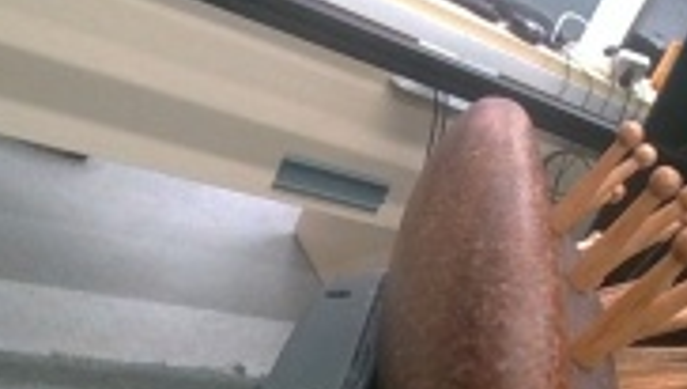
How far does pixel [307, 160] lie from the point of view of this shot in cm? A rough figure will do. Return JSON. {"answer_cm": 146}
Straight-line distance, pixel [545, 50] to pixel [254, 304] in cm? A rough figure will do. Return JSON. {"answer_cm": 79}
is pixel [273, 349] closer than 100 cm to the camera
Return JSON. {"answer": false}
